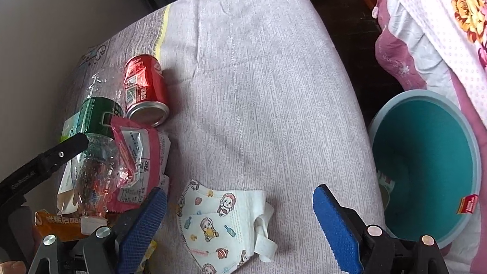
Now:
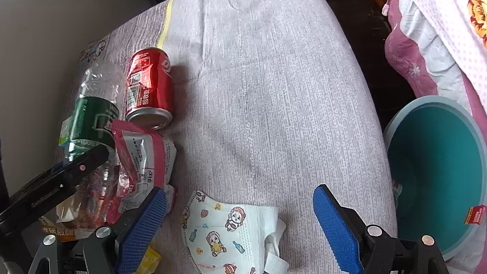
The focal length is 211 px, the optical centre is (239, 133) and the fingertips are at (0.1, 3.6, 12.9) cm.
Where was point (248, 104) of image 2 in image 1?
[238, 99]
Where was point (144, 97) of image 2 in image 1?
[142, 94]
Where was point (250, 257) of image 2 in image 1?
[240, 240]
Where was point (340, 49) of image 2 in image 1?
[323, 47]
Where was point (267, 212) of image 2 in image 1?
[256, 196]
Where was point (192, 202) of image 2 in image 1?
[187, 191]
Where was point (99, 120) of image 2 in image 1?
[106, 117]
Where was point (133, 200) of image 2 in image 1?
[131, 188]
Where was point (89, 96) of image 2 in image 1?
[96, 96]
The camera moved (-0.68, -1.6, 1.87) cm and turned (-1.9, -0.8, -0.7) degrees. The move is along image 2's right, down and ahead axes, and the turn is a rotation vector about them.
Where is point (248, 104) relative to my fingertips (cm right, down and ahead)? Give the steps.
Same point in image 1: (238, 99)
Lens distortion: small
Without the rotation = (238, 99) rotated by (1.9, 0.8, 0.7) degrees = (241, 92)
Parallax in y = 92 - 104 = -12 px
Pixels from centre = 92 - 133 = -41 px
Depth = (focal length × move down - pixels from centre × move ahead) / parallax = (211 × (-1.6) - (-41) × 1.87) / (-12) = (-337.6 - (-76.67)) / (-12) = -260.93 / (-12) = 21.7 cm
Right of the camera = (x - centre x) × depth / focal length = (248 - 239) × 21.7 / 211 = 0.9 cm
Down from the camera = (y - centre y) × depth / focal length = (104 - 133) × 21.7 / 211 = -3.0 cm
Offset = (right, down, depth) - fingertips = (0.9, -3.0, 21.7) - (0.1, 3.6, 12.9) = (0.8, -6.6, 8.8) cm
Between the fingers? no
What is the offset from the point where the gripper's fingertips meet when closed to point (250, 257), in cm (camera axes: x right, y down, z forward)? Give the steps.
Same point in image 1: (240, 240)
Lens distortion: too large to triangulate
Depth by eye ≈ 16.3 cm
Right of the camera ≈ 0.9 cm
Down from the camera ≈ 10.9 cm
Offset = (right, down, depth) - fingertips = (0.9, 10.9, 16.3) - (0.1, 3.6, 12.9) = (0.8, 7.3, 3.4) cm
Between the fingers? no
